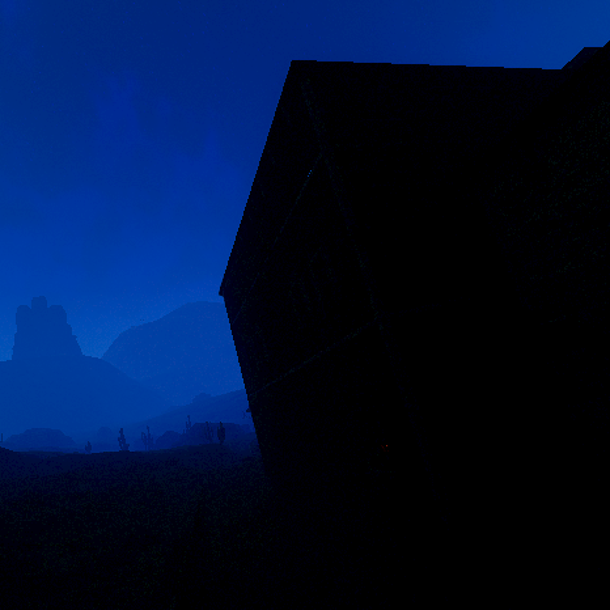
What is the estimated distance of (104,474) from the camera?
35759 millimetres

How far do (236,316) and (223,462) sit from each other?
2849 cm

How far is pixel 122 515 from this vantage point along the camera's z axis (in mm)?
21286

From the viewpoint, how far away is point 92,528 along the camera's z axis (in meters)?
18.5

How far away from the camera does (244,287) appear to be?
62.3ft

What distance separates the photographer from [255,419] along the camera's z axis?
22.0 meters

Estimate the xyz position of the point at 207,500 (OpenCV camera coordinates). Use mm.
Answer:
(-5823, 11515, 24933)

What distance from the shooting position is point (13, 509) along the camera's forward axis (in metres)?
19.3

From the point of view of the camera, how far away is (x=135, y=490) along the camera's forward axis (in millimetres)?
26652

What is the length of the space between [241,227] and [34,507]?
647 inches

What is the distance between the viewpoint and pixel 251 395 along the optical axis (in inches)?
858

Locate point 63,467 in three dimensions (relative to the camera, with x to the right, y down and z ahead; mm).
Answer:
(-23172, 15532, 40511)

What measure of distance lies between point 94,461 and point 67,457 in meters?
6.09

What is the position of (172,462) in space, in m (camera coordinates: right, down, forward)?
(-12.49, 14.66, 39.37)

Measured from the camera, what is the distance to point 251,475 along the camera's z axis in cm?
3055

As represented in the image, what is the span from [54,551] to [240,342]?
11203 millimetres
